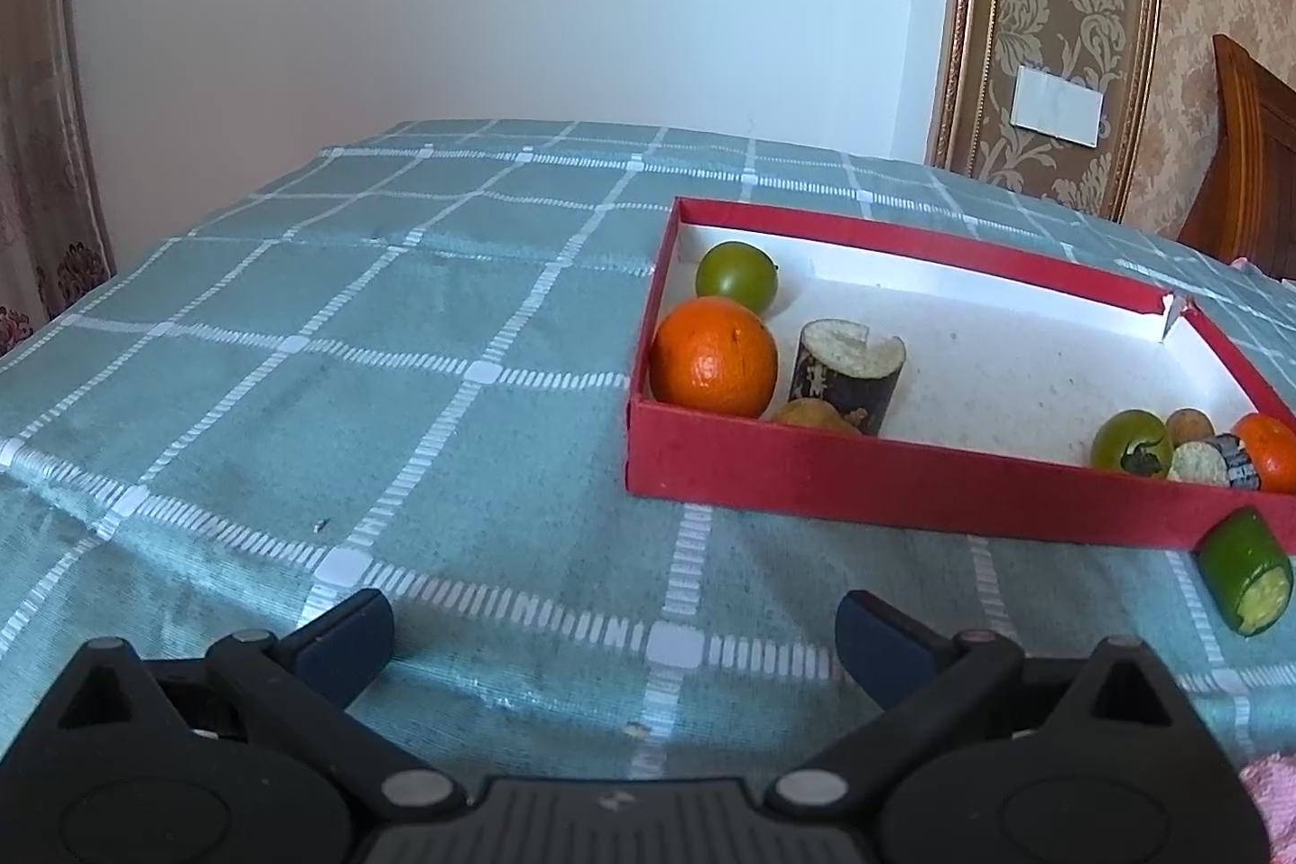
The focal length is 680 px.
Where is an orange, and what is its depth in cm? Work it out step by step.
Pixel: (711, 355)
Edges: (652, 341), (777, 366)
Size in pixels = √((777 − 652)² + (366 − 341)²) = 127 px
Actual size ≈ 3.8 cm
Depth = focal length × actual size ÷ size in pixels = 680 × 3.8 ÷ 127 = 20.3 cm
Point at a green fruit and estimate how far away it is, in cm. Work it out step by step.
Pixel: (735, 269)
Edges: (700, 262), (776, 286)
Size in pixels = √((776 − 700)² + (286 − 262)²) = 80 px
Actual size ≈ 3.3 cm
Depth = focal length × actual size ÷ size in pixels = 680 × 3.3 ÷ 80 = 28.1 cm
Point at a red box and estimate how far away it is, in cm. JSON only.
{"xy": [972, 452], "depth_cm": 16.4}
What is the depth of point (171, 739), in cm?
5.8
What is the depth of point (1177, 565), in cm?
17.2
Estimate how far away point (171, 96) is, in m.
0.698
